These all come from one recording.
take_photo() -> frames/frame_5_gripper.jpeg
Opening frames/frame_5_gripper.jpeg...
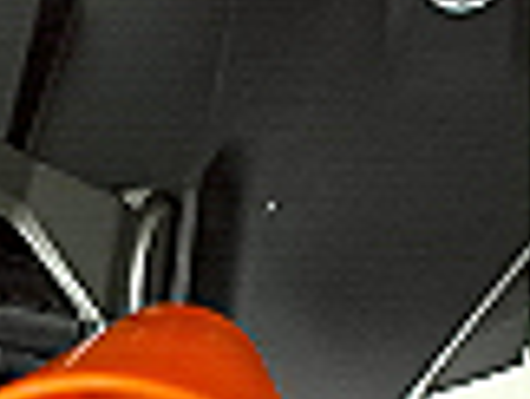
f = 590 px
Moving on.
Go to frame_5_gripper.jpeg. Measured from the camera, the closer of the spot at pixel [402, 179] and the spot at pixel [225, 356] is the spot at pixel [225, 356].
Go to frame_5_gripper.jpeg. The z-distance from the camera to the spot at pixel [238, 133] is 45.5cm.
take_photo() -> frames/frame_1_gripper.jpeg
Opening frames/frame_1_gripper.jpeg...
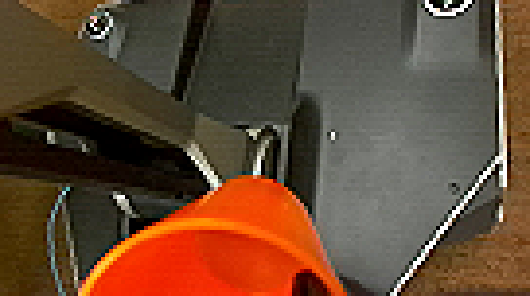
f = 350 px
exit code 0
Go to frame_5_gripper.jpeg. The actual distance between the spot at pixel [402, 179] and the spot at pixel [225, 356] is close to 30.5cm.
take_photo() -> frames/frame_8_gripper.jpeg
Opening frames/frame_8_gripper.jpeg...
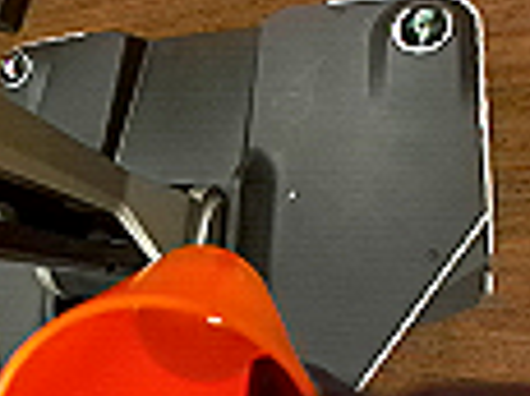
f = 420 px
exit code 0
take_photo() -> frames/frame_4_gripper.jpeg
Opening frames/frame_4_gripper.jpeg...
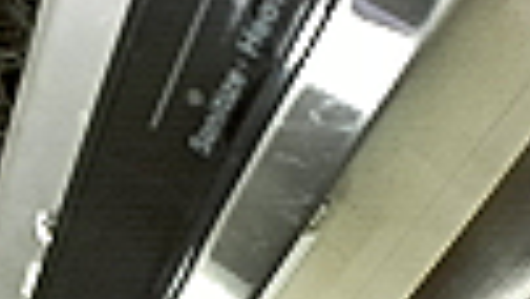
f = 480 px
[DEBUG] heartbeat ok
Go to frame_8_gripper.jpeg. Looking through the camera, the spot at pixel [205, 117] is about 52.6cm away.
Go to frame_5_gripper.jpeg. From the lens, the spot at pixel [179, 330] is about 15.8cm away.
